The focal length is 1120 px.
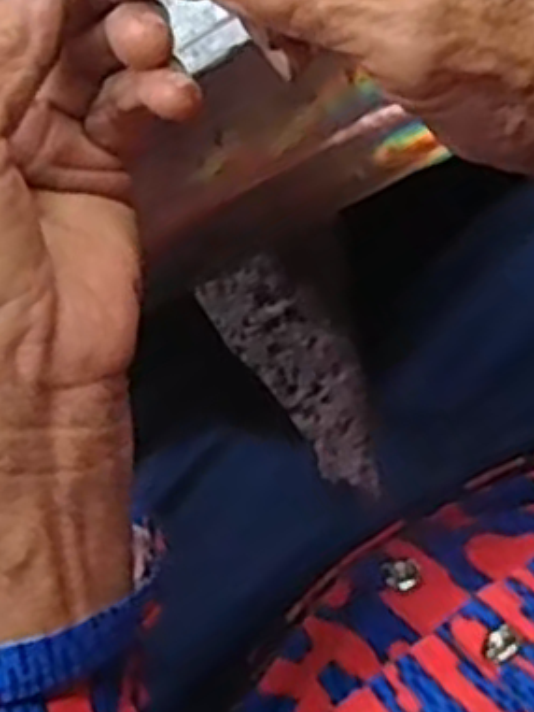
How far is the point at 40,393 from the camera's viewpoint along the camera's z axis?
0.244m

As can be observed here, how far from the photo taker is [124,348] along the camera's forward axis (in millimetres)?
258

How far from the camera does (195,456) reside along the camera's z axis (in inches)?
18.49

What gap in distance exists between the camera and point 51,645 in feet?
0.855

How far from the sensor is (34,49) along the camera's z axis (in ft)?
0.781

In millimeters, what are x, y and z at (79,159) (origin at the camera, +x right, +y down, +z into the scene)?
(-46, -48, 269)

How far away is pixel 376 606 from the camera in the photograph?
1.246 feet

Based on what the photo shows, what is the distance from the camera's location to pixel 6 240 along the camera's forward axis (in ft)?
0.767

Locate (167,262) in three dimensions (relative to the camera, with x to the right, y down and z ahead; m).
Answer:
(-0.048, -0.045, 0.527)

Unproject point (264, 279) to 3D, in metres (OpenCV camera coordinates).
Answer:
(-0.004, -0.066, 0.949)

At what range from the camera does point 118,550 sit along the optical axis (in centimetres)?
27.2

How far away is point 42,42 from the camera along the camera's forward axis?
239 millimetres
